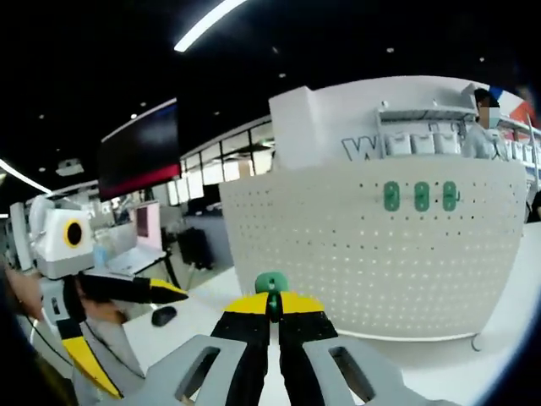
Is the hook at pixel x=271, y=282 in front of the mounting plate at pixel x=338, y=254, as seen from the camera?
yes

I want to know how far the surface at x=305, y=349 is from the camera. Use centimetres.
approx. 4.9 cm

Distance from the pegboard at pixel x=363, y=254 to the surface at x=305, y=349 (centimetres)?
approx. 26.8 cm

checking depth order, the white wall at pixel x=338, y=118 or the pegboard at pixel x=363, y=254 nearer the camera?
the pegboard

